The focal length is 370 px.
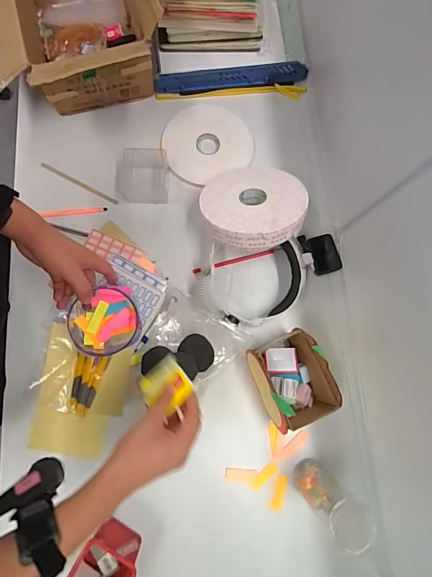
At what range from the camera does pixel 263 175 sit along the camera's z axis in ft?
2.15

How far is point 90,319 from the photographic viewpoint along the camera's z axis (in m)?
0.56

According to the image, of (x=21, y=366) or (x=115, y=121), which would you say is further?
(x=115, y=121)

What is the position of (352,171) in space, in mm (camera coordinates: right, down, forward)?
(282, -243, 751)

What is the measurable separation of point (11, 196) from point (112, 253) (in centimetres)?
26.2

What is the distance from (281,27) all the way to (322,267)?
0.52 metres

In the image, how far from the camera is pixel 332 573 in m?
0.63

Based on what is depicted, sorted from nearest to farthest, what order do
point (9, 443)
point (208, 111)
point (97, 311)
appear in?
point (97, 311) → point (9, 443) → point (208, 111)

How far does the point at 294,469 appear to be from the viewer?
656 mm

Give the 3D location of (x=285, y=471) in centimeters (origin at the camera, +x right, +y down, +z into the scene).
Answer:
(11.3, 29.5, 65.4)

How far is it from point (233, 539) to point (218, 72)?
33.16 inches

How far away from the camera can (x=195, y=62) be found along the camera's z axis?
709mm

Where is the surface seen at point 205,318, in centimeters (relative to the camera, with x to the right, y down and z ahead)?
(-1.7, 4.7, 63.2)

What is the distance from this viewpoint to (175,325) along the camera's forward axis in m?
0.67

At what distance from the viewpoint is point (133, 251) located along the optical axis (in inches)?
26.78

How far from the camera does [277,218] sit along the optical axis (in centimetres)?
58.8

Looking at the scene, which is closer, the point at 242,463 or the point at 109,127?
the point at 242,463

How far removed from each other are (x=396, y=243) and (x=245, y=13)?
0.47 metres

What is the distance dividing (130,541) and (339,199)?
0.69 metres

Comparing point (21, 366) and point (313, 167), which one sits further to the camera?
point (313, 167)

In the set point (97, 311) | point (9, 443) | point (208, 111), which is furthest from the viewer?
point (208, 111)

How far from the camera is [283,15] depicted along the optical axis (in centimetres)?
72.6

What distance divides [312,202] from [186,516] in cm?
62.3
